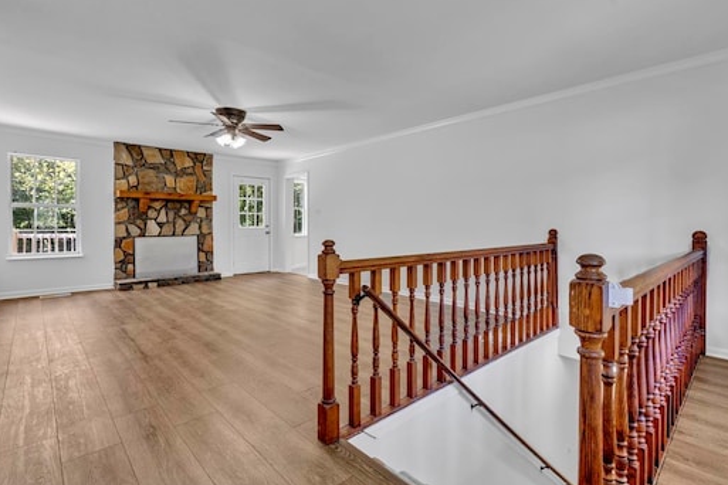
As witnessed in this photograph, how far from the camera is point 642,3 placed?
220 cm

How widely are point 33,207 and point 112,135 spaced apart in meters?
1.48

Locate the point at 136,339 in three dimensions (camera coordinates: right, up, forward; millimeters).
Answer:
(-2072, -877, 3565)

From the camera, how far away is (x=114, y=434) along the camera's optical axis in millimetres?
2028

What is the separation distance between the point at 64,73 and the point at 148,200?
129 inches

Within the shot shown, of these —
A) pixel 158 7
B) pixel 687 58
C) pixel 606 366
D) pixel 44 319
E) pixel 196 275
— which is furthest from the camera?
pixel 196 275

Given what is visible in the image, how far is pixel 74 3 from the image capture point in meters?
2.24

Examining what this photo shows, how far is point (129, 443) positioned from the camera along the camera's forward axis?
195 centimetres

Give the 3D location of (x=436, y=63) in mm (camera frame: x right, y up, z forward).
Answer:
(593, 1472, 3039)

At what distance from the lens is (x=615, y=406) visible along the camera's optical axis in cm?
130

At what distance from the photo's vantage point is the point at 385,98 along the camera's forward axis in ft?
12.8

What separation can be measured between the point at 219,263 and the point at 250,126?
3.98 metres

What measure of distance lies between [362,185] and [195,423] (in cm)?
441

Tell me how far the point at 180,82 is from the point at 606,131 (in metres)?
3.92

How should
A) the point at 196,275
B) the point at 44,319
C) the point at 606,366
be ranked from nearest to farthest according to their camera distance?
the point at 606,366 → the point at 44,319 → the point at 196,275

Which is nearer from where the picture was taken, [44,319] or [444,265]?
[444,265]

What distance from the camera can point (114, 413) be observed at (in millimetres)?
2238

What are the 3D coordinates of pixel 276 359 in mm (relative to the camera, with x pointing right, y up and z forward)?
(-689, -912, 3060)

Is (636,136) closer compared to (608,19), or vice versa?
(608,19)

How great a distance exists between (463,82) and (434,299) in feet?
8.88

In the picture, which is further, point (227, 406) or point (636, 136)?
point (636, 136)

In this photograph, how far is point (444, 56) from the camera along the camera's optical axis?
114 inches

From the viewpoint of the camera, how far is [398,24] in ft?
8.01
